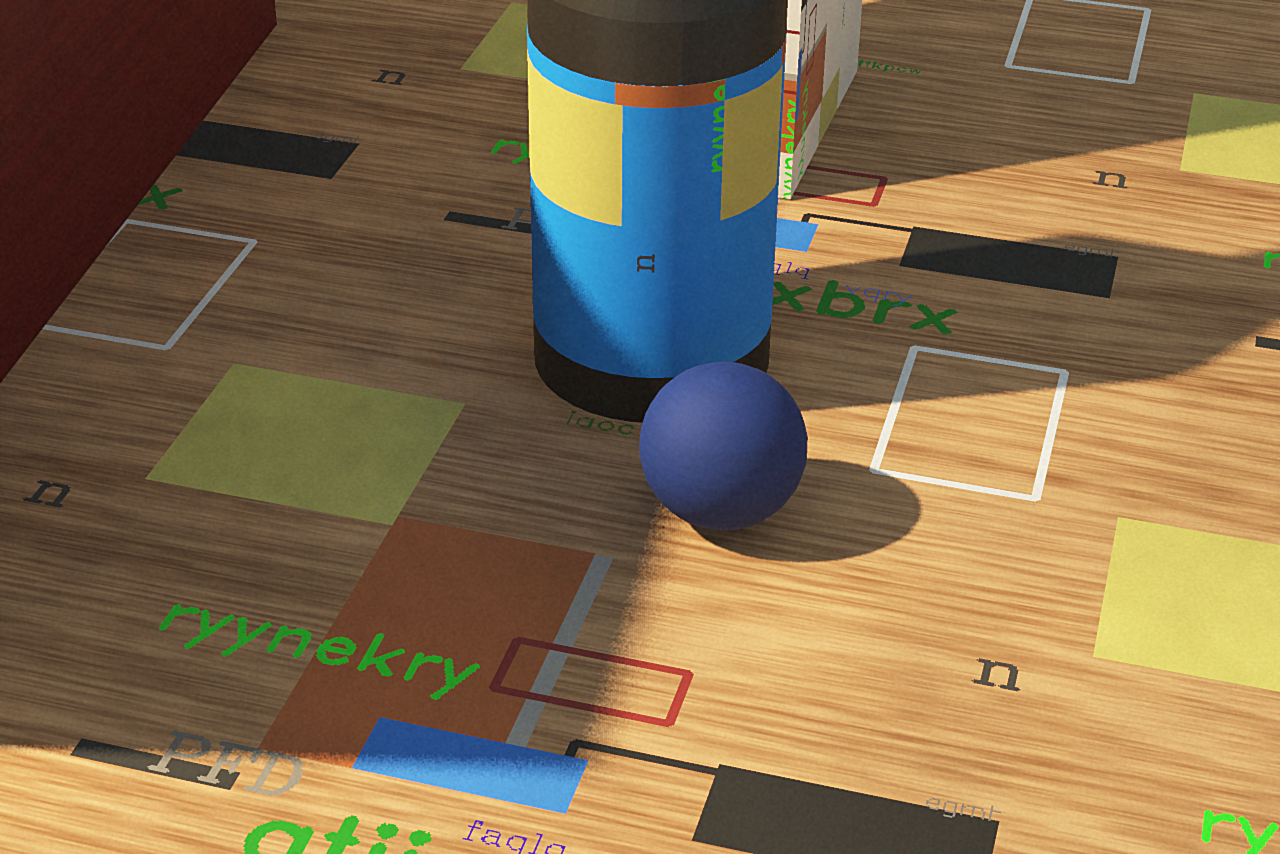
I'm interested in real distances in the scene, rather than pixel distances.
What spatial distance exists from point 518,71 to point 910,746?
35.3 cm

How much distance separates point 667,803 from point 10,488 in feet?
0.672

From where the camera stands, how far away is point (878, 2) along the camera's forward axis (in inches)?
32.95

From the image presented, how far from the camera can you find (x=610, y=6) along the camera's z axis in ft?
1.802

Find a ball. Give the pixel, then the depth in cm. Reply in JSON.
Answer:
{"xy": [723, 446], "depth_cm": 55.1}

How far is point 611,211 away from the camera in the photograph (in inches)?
22.85

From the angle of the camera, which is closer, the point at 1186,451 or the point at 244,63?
the point at 1186,451

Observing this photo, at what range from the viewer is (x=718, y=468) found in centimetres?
55.2

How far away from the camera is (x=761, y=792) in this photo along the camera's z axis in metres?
0.503

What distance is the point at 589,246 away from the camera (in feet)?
1.935

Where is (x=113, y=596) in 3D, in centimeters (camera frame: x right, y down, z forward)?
(-13.0, 4.2, 55.5)

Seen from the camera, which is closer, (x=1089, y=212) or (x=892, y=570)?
(x=892, y=570)

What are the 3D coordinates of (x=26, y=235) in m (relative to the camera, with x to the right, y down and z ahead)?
(-0.173, -0.054, 0.634)

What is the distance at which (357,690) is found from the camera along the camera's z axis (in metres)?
0.529

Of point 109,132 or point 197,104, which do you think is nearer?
point 109,132

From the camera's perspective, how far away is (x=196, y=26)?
0.740m

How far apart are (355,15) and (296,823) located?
40.7 cm

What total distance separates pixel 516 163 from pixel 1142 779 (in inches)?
12.61
